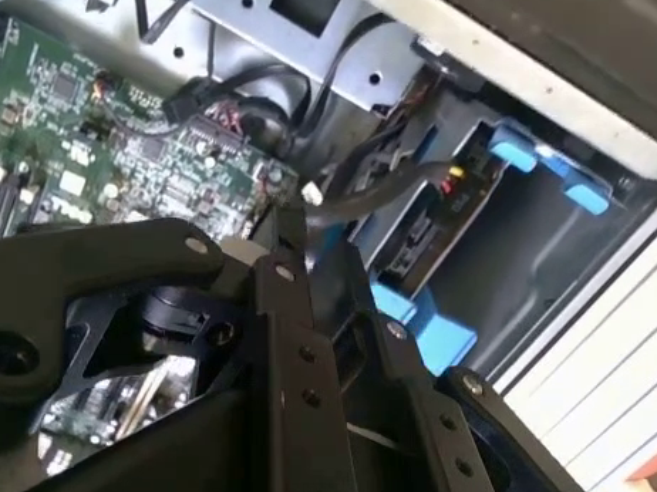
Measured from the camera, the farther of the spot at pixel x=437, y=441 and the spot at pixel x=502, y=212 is the spot at pixel x=502, y=212.
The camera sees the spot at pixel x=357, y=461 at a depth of 8.4cm.
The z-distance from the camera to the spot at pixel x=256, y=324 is 9.8cm.
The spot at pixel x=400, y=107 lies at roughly 25.4cm from the camera.
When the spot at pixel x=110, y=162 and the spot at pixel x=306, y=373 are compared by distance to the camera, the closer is the spot at pixel x=306, y=373.
